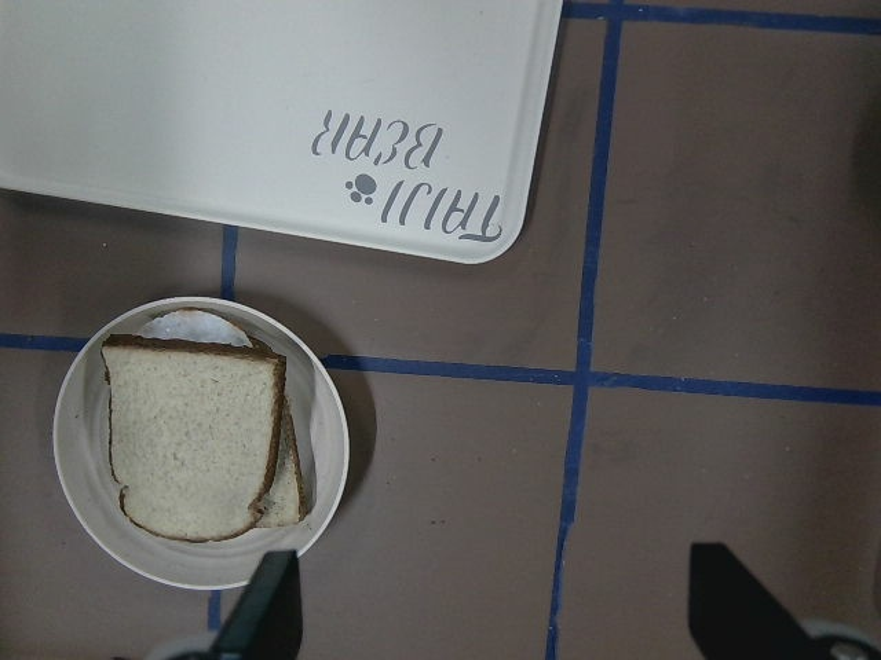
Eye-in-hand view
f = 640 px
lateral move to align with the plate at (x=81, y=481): 26.0 cm left
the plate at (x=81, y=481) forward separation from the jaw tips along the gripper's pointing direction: 26.9 cm
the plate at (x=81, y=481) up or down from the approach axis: down
